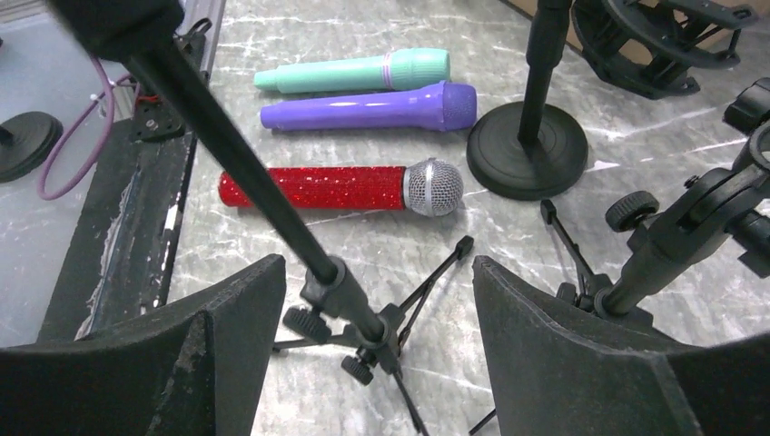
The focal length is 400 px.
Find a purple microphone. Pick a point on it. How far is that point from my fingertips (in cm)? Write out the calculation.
Where the fingertips would meet: at (376, 265), depth ≈ 14.9 cm
Purple microphone: at (434, 108), depth ≈ 37.5 cm
Ahead = object depth - fingertip depth = 37.5 - 14.9 = 22.6 cm
Right of the fingertips ≈ 4.6 cm
Down from the fingertips ≈ -12.1 cm
Total distance = √(ahead² + right² + down²) = √(22.6² + 4.6² + (-12.1)²) = 26.0 cm
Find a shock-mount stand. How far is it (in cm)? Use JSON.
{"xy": [311, 322], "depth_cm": 20.2}
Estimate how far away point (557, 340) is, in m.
0.073
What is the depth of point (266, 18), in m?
0.578
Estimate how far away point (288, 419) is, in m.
0.296
